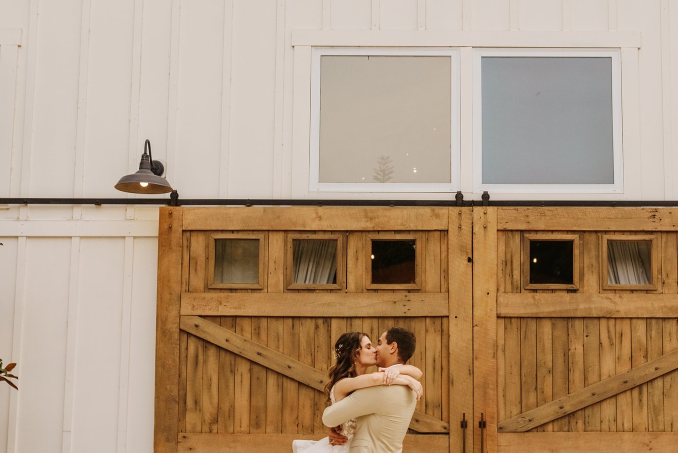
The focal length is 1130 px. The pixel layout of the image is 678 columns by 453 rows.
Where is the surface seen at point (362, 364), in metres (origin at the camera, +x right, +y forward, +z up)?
(0.13, 6.06, -0.74)

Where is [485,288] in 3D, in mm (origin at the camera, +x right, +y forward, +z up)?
(991, 7625, -419)

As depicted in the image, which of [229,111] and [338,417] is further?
[229,111]

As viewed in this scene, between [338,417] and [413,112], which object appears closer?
[338,417]

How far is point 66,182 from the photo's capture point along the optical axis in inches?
310

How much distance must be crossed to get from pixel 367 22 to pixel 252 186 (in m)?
1.43

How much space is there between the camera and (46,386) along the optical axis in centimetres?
759

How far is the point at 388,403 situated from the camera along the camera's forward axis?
227 inches

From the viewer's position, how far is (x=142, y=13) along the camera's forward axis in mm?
8094

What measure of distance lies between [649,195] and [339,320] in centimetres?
232

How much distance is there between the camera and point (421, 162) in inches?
313

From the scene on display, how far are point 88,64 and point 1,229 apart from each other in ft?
4.35

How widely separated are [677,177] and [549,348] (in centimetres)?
151

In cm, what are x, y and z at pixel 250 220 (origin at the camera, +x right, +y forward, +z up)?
(-61, 771, 4)

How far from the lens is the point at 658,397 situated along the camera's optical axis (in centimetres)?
755

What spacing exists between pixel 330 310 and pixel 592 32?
2707 mm

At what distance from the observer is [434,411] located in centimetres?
748

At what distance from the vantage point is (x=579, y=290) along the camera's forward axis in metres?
7.66

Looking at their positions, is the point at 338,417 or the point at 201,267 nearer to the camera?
the point at 338,417

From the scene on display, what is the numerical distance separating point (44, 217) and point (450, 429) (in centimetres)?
315

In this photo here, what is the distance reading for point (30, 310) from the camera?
768 cm
